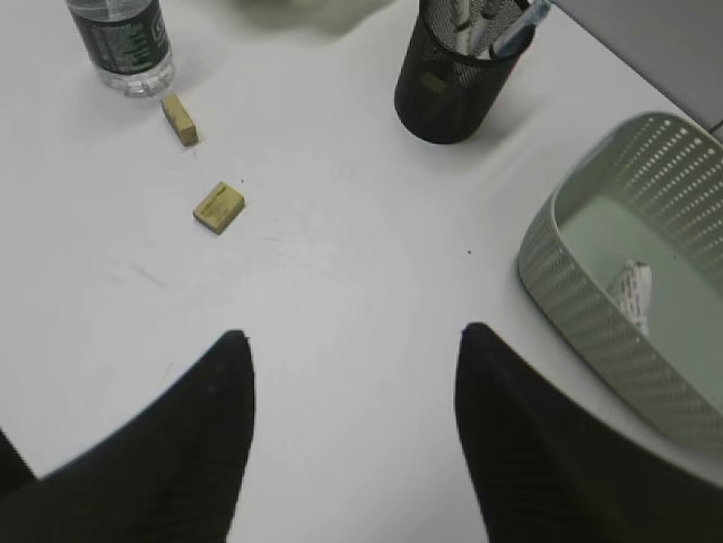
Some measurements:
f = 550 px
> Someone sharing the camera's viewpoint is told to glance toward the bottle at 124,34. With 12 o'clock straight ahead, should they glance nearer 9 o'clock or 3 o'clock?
9 o'clock
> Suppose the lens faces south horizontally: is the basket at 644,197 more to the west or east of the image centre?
west
